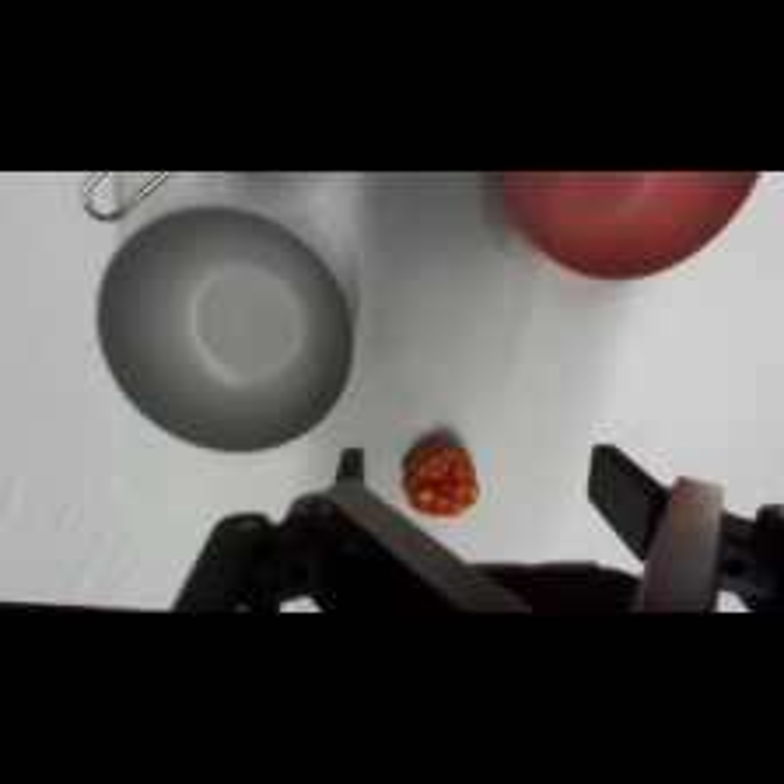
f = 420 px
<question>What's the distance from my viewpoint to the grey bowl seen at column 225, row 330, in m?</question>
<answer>Its depth is about 0.352 m.</answer>
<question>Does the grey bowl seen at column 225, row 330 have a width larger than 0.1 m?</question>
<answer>Yes</answer>
